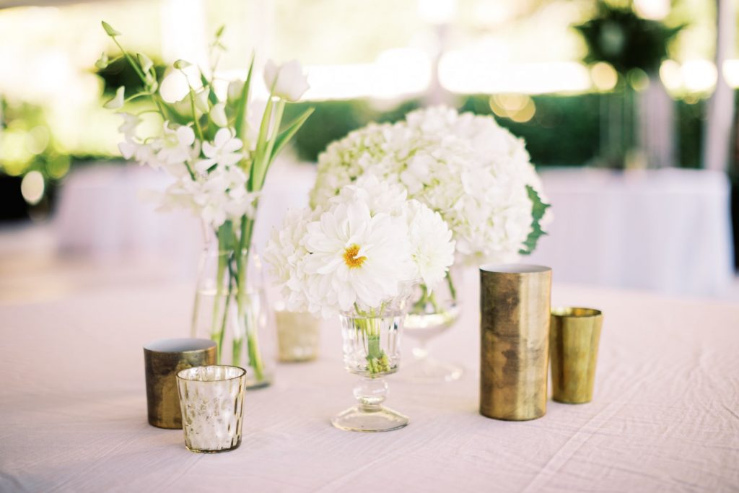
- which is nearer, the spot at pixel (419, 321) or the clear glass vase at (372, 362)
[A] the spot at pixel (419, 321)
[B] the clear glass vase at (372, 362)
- [B] the clear glass vase at (372, 362)
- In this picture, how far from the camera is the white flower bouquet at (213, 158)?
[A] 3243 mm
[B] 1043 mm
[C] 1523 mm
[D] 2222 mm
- [B] 1043 mm
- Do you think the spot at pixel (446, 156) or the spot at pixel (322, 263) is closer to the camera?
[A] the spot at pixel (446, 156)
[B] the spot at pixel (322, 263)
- [B] the spot at pixel (322, 263)
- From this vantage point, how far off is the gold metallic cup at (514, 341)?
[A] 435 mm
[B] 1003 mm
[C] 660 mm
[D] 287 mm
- [B] 1003 mm
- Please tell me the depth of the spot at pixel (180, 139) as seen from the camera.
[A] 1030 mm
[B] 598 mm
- [A] 1030 mm
